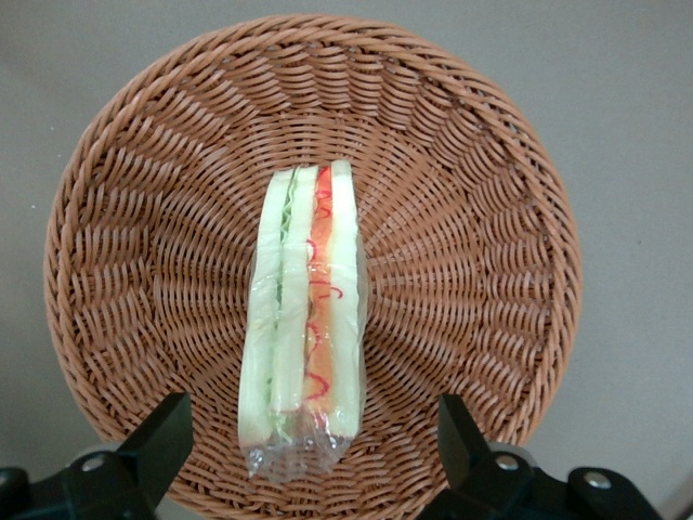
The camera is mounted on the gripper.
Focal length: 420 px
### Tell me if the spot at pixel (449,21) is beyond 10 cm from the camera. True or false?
true

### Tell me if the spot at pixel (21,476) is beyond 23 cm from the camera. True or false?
false

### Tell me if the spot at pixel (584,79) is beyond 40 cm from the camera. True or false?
false

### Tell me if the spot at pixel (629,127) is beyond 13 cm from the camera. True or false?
true

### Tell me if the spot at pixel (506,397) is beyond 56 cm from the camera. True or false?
false

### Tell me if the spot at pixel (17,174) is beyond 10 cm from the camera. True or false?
true

